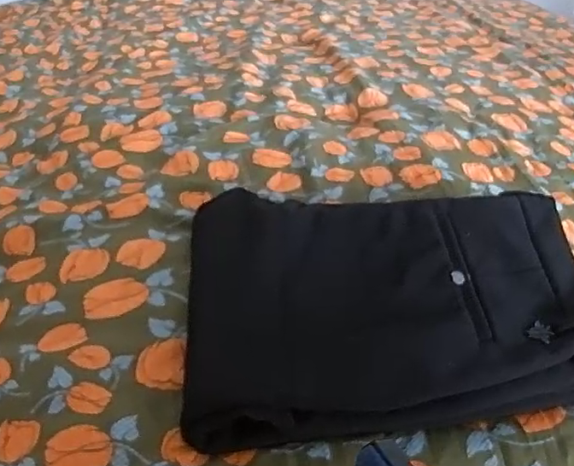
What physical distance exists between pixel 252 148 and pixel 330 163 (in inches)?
3.72

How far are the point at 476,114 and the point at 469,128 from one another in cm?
6.7

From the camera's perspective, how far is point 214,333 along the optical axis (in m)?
0.344

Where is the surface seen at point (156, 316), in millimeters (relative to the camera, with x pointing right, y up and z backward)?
(-99, -63, -391)

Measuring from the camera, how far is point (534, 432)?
302 millimetres

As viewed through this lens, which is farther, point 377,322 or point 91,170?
point 91,170

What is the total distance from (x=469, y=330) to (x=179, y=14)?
1.072 meters

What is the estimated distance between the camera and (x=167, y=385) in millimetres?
335

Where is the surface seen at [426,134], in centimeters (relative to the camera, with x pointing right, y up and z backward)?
(16.9, 11.7, -60.7)

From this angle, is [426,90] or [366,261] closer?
[366,261]

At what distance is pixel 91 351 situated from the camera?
1.173 feet

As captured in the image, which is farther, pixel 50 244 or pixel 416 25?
pixel 416 25

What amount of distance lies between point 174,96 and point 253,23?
16.30 inches

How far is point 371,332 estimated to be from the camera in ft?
1.099

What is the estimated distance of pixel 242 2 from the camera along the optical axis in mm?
1208

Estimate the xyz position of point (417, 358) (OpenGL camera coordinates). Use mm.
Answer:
(83, -74, -316)

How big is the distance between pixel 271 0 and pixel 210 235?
0.990m

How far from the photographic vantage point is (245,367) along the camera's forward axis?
315 millimetres

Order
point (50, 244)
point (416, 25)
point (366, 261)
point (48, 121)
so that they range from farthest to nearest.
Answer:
1. point (416, 25)
2. point (48, 121)
3. point (50, 244)
4. point (366, 261)

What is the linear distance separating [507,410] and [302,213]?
0.750 ft

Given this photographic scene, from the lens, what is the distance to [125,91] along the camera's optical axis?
0.770 meters

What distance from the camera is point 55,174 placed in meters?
0.564

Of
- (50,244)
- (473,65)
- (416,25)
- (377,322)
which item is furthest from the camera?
(416,25)
